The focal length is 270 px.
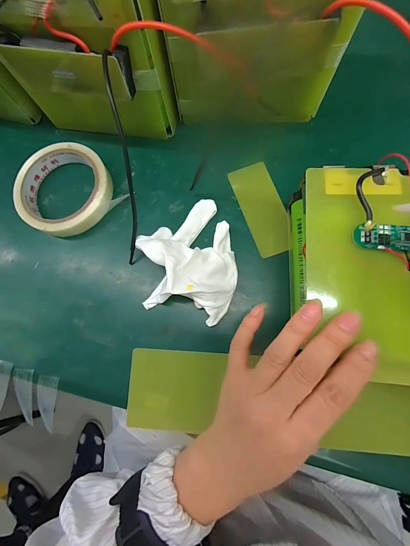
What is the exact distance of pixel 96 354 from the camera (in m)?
0.253

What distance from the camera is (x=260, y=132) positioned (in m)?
0.284

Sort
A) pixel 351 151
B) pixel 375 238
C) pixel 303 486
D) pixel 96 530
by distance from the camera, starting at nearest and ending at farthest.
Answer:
pixel 375 238
pixel 96 530
pixel 351 151
pixel 303 486

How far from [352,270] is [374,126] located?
188 mm

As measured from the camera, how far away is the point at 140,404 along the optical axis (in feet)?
0.789

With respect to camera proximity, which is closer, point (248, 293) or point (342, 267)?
point (342, 267)

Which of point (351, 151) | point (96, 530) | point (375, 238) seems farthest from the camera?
point (351, 151)

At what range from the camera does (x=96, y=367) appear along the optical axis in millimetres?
250

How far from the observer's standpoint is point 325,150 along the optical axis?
10.91 inches

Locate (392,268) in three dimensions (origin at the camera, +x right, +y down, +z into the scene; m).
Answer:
(0.122, -0.003, 0.181)

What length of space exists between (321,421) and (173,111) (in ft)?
0.956

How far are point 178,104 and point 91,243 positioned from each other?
17.1cm

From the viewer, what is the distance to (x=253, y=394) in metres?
0.179

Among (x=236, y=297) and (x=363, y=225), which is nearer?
(x=363, y=225)

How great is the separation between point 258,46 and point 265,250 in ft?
0.528

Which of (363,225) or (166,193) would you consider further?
(166,193)

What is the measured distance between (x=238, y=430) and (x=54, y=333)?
19.1 cm

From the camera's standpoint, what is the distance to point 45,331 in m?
0.259

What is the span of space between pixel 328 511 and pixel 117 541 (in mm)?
221

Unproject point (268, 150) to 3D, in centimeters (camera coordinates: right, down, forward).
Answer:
(6.7, -13.1, 28.1)

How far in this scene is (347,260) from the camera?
0.604ft

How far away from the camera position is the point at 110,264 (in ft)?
0.884

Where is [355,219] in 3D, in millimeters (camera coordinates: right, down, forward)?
(101, -37, 184)
